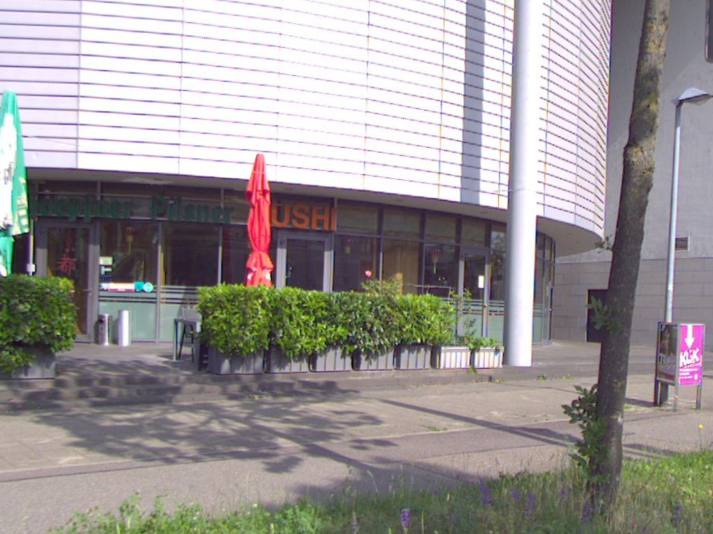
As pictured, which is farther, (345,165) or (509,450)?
(345,165)

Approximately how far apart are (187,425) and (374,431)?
6.55 feet

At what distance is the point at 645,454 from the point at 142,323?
1206cm

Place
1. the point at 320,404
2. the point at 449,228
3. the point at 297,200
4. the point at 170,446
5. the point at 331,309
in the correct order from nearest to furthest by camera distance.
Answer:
the point at 170,446 → the point at 320,404 → the point at 331,309 → the point at 297,200 → the point at 449,228

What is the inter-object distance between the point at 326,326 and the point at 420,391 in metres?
1.96

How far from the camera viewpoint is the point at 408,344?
48.4 ft

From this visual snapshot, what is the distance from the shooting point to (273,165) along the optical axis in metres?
16.6

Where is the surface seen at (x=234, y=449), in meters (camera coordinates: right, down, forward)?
(-1.13, 1.63, 7.58)

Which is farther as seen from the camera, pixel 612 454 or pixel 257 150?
pixel 257 150

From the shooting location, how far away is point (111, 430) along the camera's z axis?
8284 mm

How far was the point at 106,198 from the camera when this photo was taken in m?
17.5

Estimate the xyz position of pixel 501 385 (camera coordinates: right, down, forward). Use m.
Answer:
(2.52, 1.97, 14.00)

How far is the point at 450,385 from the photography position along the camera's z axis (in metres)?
13.7

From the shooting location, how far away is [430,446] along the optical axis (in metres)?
7.97

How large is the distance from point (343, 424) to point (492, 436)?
5.46ft

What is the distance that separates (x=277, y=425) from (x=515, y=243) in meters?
9.32

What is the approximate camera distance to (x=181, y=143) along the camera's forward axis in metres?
16.2

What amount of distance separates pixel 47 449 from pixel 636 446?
229 inches

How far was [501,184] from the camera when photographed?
19.3 metres

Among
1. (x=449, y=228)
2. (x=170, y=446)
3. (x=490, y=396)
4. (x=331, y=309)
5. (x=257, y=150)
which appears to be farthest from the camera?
(x=449, y=228)

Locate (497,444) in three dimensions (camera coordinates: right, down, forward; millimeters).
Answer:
(1436, 1738, 8204)

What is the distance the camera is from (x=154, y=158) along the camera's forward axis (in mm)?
16132
